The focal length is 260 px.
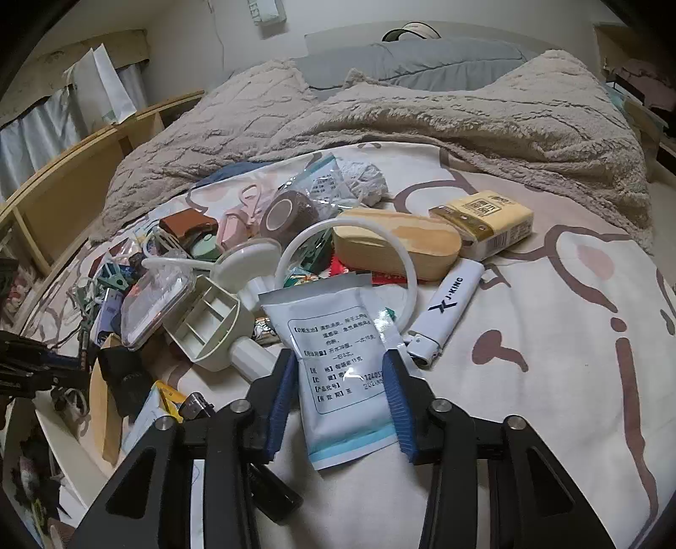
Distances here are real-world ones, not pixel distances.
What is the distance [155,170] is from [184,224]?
15.05 inches

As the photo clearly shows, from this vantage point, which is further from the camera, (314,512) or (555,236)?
(555,236)

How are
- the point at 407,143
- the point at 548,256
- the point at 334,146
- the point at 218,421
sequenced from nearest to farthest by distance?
the point at 218,421, the point at 548,256, the point at 407,143, the point at 334,146

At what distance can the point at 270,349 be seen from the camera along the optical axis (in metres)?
0.147

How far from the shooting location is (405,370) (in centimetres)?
10.2

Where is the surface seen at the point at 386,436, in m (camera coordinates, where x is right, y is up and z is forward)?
(0.021, -0.065, 0.101)

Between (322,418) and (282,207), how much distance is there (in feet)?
0.521

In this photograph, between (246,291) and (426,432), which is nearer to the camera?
(426,432)

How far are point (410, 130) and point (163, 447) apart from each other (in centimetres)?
37.7

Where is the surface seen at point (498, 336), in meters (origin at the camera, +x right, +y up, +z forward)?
(0.085, -0.025, 0.121)

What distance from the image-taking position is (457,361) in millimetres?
119

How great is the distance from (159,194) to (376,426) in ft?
2.022

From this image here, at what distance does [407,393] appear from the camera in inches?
3.45

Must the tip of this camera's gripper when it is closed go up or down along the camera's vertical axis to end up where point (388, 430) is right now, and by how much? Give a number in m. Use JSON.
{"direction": "down", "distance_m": 0.026}

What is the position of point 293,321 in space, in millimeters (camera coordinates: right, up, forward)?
(-24, -16, 134)

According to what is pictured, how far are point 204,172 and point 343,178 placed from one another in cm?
44.5

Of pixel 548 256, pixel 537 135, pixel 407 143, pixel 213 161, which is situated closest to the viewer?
pixel 548 256

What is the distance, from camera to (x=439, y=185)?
0.241 metres

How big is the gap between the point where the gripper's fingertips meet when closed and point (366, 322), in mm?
25

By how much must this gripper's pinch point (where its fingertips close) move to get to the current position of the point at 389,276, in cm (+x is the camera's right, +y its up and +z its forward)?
(3.1, 4.6, 3.7)

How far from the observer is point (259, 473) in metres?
0.089

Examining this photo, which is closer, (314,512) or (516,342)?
(314,512)

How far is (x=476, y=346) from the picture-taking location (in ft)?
0.398

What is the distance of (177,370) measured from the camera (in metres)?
0.150

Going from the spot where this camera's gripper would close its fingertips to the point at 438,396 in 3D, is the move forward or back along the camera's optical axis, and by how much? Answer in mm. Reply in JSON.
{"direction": "back", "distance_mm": 20}

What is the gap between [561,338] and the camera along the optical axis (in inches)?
4.11

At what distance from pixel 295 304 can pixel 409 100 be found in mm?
377
